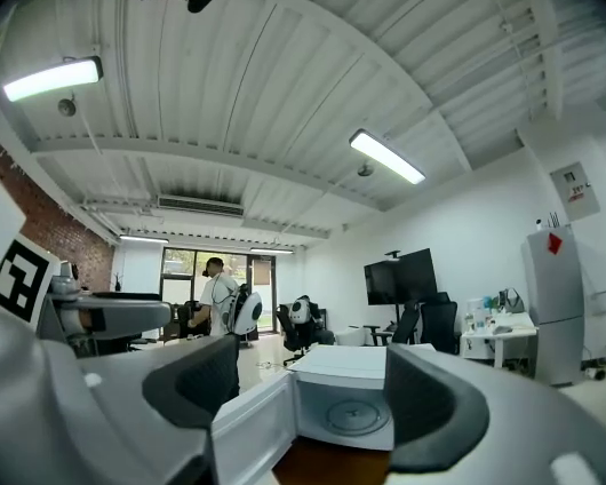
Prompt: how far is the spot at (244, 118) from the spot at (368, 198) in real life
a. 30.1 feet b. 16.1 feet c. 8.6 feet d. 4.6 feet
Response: c. 8.6 feet

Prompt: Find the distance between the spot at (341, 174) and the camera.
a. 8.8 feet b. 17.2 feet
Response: a. 8.8 feet

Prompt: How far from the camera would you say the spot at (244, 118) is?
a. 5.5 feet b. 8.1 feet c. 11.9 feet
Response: a. 5.5 feet

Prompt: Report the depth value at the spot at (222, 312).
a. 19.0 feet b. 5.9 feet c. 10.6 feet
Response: b. 5.9 feet

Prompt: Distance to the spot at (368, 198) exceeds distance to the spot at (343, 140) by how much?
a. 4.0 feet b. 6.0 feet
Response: a. 4.0 feet

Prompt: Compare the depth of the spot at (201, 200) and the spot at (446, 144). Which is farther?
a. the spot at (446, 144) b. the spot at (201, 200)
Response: b. the spot at (201, 200)

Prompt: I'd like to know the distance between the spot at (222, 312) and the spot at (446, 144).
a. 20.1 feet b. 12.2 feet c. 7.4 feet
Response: b. 12.2 feet

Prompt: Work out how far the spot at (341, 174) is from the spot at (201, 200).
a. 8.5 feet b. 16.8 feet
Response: a. 8.5 feet

